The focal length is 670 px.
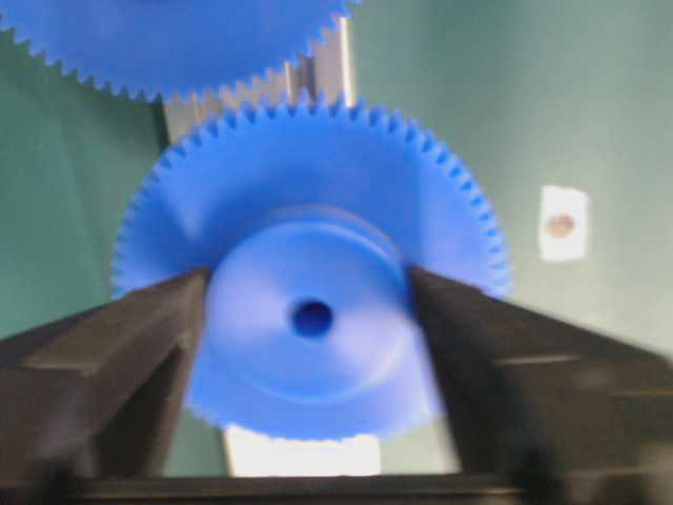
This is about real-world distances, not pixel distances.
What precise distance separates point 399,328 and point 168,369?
5.0 cm

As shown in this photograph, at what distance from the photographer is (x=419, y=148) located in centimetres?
14.0

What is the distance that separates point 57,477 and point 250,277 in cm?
5.4

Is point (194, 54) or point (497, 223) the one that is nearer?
point (194, 54)

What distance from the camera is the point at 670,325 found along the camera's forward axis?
291mm

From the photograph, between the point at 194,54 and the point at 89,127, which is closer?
the point at 194,54

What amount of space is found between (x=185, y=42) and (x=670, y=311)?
231 millimetres

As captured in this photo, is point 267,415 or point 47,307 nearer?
point 267,415

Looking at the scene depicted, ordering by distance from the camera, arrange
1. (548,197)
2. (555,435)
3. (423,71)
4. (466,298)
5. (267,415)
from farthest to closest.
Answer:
(548,197) > (423,71) > (267,415) > (466,298) > (555,435)

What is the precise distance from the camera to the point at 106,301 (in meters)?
0.282

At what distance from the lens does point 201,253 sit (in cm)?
14.9

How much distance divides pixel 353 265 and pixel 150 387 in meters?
0.048

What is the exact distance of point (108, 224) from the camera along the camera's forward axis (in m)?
0.266

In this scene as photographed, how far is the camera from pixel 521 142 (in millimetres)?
253

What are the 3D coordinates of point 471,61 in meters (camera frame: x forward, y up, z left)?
(0.238, 0.066, -0.052)

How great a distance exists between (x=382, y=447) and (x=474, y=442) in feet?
0.661

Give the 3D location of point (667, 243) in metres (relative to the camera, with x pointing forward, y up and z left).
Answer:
(0.273, 0.002, -0.141)

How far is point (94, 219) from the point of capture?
0.265 metres

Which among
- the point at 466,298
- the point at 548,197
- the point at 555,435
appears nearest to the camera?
the point at 555,435

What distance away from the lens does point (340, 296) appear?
13.6cm

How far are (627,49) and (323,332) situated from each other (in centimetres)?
16.9

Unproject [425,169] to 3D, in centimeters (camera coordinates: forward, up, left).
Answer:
(14.2, 1.7, -2.1)

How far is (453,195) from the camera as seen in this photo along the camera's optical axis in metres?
0.146
